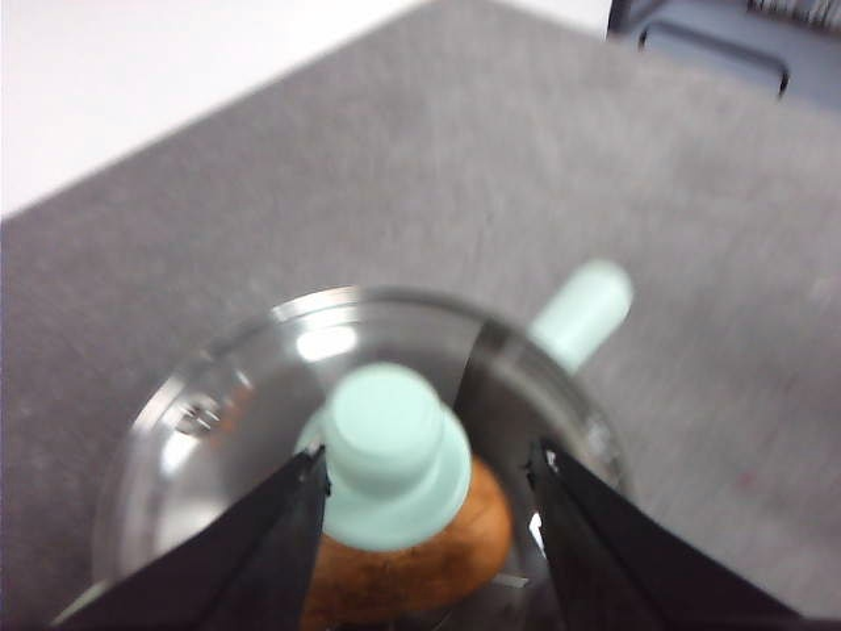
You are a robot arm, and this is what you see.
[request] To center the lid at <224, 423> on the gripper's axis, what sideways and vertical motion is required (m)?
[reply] Move the gripper 0.07m to the left and 0.04m down.
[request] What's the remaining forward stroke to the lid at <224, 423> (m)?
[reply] 0.07m more.
